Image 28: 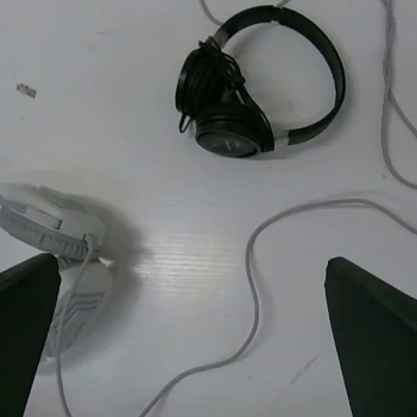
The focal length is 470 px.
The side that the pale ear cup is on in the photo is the left.
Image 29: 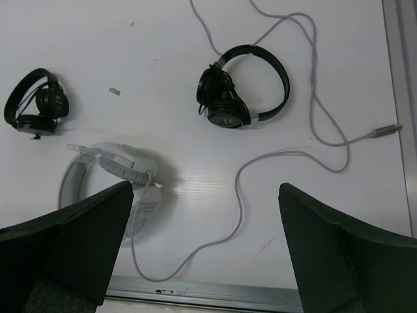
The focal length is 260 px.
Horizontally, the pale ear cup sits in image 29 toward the left.
